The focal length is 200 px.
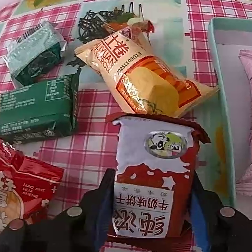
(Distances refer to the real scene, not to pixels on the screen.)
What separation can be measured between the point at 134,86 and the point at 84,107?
0.057 meters

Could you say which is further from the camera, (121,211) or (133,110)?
(133,110)

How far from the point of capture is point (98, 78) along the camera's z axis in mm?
173

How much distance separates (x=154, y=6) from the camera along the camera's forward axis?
191 millimetres

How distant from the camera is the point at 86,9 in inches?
8.14

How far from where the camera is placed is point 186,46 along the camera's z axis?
169 millimetres

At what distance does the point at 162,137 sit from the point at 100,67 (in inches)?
3.13

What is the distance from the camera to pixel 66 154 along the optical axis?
0.493ft

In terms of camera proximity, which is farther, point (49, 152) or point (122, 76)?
point (49, 152)

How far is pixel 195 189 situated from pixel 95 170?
7.5cm

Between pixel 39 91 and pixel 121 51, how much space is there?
7.2cm

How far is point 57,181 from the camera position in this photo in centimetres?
11.4

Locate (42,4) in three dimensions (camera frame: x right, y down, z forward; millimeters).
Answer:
(-125, -170, 229)

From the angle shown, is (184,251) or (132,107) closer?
(184,251)

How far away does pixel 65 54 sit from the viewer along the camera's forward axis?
19.2 centimetres

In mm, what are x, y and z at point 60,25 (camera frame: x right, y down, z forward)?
(-81, -117, 207)

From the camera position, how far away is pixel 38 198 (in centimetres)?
11.2

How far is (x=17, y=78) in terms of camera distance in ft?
0.548

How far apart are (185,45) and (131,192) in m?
0.142

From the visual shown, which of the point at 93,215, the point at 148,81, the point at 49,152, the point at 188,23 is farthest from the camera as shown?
the point at 188,23

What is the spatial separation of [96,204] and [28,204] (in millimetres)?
57

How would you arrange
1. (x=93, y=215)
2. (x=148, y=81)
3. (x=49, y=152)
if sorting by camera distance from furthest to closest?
1. (x=49, y=152)
2. (x=148, y=81)
3. (x=93, y=215)

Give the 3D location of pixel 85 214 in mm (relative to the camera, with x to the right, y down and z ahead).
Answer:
(-18, 38, 80)
